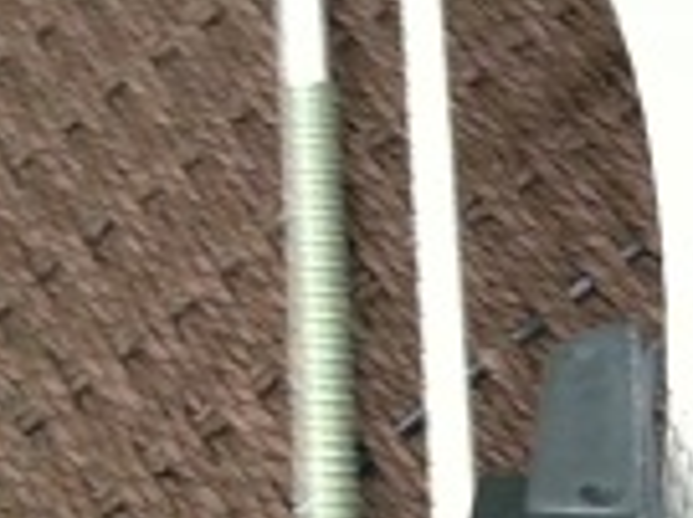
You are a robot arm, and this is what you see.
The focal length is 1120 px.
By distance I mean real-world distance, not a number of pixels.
**Question:** How far is it from the spot at pixel (351, 12) over to the spot at pixel (79, 23)?
**Answer:** Estimated: 63 millimetres.

**Question:** What depth does the camera see the spot at pixel (351, 12) at?
**Answer:** It's 244 millimetres away.

**Question:** Tell me the distance between the camera and the spot at pixel (438, 330).
**Answer:** 207 millimetres or so.

**Question:** Next, the distance between the spot at pixel (485, 320) and the spot at pixel (438, 330).
**Answer:** I'd say 9 millimetres.

**Question:** Which one is closer to the lens, the spot at pixel (79, 23) or the spot at pixel (331, 300), in this image?
**Answer:** The closer one is the spot at pixel (331, 300).

**Question:** Need depth of the spot at pixel (197, 453) from the camera.
**Answer:** It's 215 millimetres away.

**Question:** i need the depth for the spot at pixel (485, 320)
**Answer:** I'd estimate 205 millimetres.

